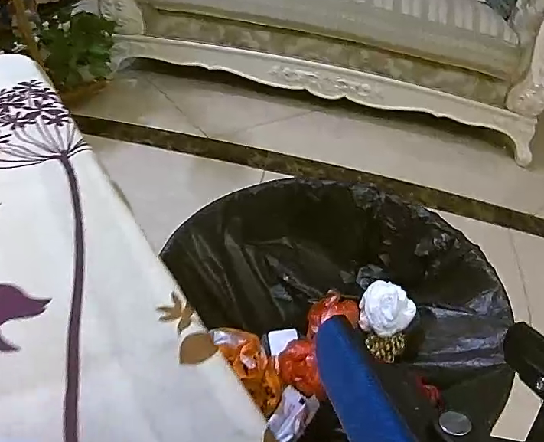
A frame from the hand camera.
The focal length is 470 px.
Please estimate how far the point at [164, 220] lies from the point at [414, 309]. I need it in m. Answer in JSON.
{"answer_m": 0.880}
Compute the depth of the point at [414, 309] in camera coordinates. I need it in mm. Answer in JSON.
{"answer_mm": 339}
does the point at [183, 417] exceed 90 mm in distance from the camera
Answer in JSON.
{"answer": true}
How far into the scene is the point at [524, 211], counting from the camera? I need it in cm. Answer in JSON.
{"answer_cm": 138.7}
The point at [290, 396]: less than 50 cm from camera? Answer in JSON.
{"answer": true}
